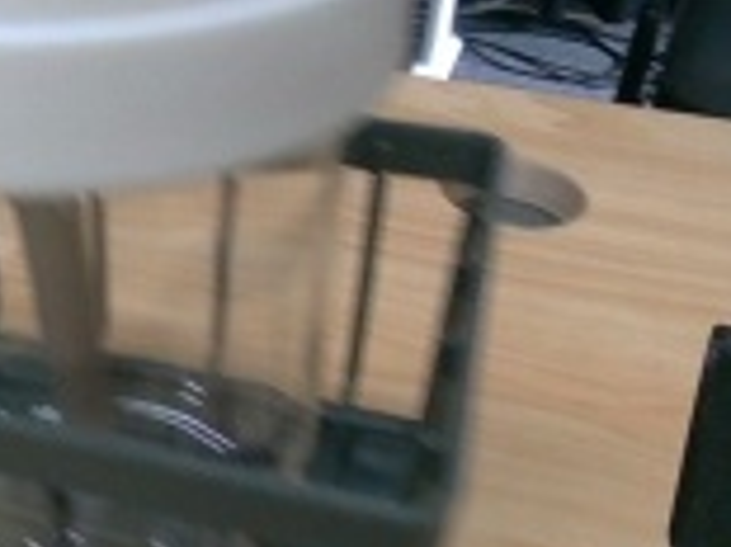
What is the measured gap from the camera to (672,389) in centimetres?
29.9

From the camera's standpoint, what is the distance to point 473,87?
1.473 ft

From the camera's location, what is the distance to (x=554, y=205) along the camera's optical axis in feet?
1.229

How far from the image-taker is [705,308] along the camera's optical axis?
332 mm

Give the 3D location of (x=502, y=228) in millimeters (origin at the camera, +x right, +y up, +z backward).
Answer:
(43, 14, -360)

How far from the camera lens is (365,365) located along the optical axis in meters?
0.289

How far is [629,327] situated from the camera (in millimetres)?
320

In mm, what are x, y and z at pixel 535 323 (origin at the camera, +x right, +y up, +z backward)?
(48, -15, -317)

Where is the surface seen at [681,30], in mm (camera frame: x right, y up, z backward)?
(273, 215, -998)

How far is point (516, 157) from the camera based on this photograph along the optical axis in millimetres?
403

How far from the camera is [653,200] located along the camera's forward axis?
0.385m

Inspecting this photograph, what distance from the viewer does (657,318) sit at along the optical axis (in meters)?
0.326
